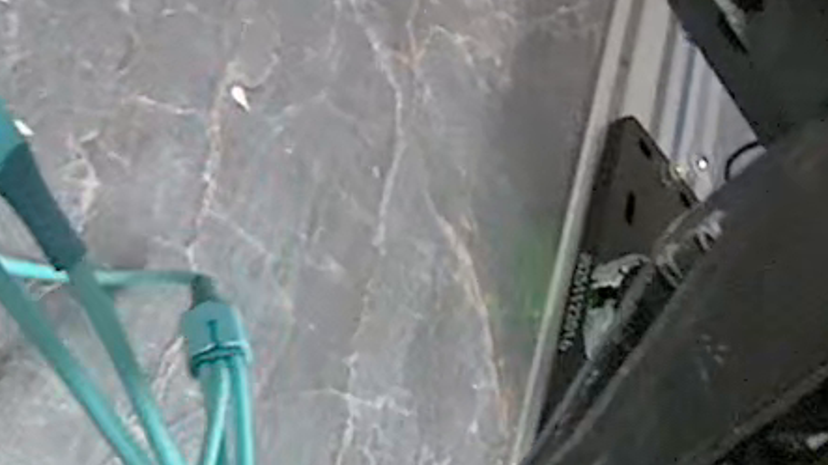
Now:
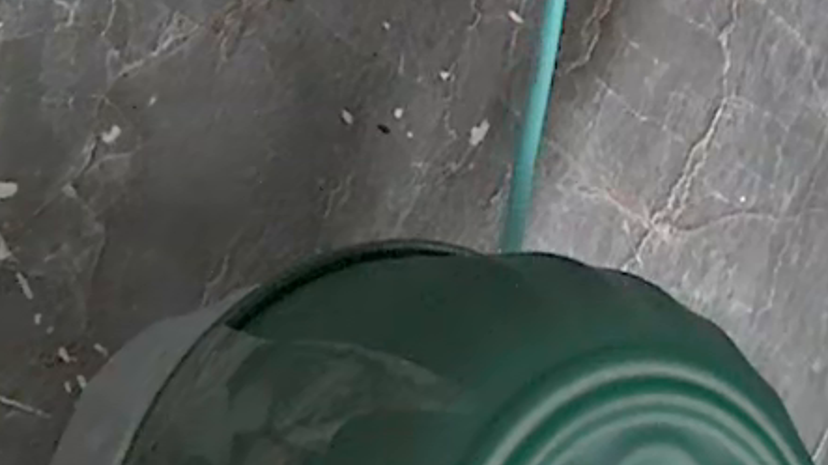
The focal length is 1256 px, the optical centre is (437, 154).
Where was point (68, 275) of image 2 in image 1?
out of view
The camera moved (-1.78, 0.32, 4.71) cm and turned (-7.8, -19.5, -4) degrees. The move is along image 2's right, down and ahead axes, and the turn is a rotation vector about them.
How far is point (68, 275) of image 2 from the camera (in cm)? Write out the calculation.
Match in image 1: out of view, so can't triangulate
Depth ~ 21.8 cm
